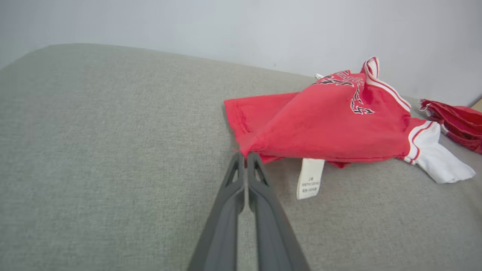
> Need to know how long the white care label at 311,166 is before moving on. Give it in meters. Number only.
0.033
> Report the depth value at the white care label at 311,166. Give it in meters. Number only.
0.152
